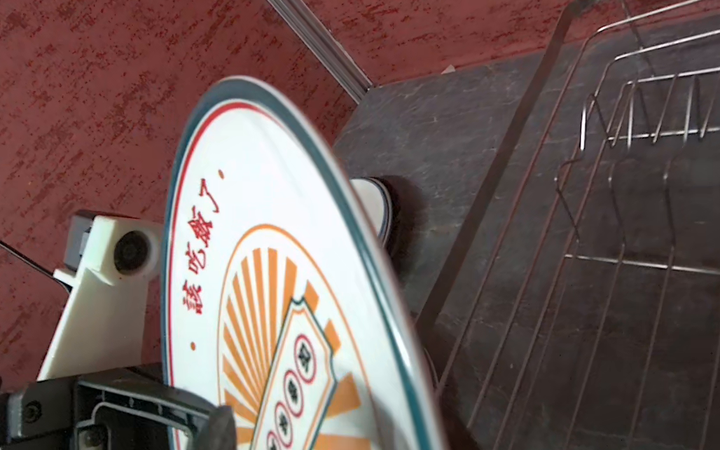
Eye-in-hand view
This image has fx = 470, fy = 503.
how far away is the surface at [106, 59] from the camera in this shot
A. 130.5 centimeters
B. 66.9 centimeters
B
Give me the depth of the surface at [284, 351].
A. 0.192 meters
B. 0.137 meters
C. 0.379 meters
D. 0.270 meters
B
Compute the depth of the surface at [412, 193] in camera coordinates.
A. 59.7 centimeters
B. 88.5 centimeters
A
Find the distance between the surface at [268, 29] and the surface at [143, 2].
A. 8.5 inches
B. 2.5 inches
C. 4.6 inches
A
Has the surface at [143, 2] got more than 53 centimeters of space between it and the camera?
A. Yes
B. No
A
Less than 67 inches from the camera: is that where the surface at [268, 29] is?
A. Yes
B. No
A
